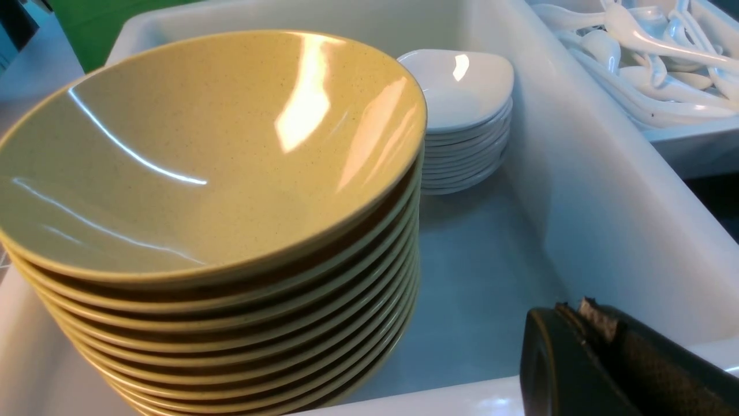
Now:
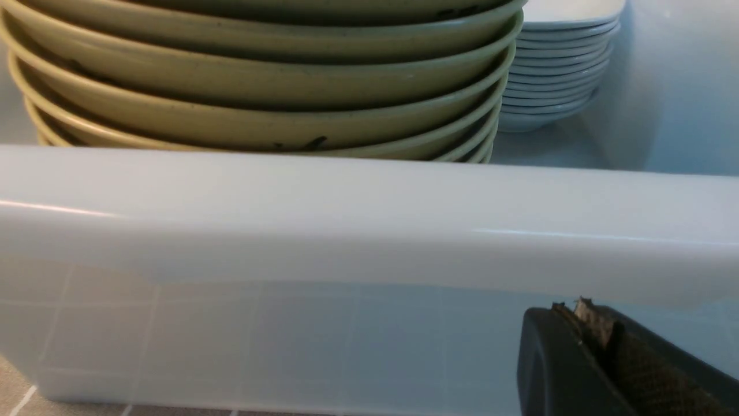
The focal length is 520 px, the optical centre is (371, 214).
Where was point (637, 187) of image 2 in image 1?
[489, 394]
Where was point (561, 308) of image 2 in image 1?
on the gripper
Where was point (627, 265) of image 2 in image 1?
out of view
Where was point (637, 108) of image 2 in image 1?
[537, 168]
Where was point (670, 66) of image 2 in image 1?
[554, 142]
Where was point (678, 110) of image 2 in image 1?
[563, 181]
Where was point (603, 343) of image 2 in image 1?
on the gripper
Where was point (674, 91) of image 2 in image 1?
[559, 164]
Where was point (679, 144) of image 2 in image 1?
[568, 210]
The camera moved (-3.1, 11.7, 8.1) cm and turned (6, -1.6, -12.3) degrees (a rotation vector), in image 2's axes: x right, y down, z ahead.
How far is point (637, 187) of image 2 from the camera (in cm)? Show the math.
Match in image 1: (489, 394)
Lens distortion: small
With the camera's turn undone = (489, 394) rotated by (-6, 1.6, 12.3) degrees = (461, 483)
Disparity in y = 483 - 187 = 296 px
Pixels from centre = 483 - 214 = 269 px
Depth = (focal length * move down - pixels from centre * move ahead) / disparity = (520 * 11.7 - 269 * 8.1) / 296 = (6084 - 2178.9) / 296 = 3905.1 / 296 = 13.2 cm
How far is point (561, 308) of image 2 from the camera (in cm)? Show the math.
Match in image 1: it moves with the camera, so can't triangulate
Estimated depth: about 11.3 cm
